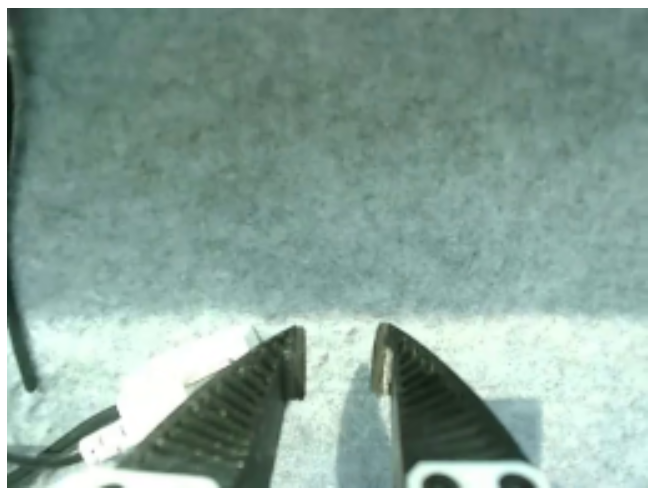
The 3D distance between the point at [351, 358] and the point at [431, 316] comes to 4 centimetres.
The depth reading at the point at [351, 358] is 18 centimetres.
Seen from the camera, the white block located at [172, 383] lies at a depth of 18 centimetres.
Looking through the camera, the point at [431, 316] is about 18 centimetres away.
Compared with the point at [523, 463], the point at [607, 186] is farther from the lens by 10 centimetres.
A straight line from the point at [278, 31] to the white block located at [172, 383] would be 14 centimetres long.
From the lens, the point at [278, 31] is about 17 centimetres away.
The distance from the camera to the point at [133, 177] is 17 centimetres.
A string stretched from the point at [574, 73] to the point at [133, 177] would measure 17 centimetres.
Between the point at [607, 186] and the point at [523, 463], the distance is 14 centimetres.
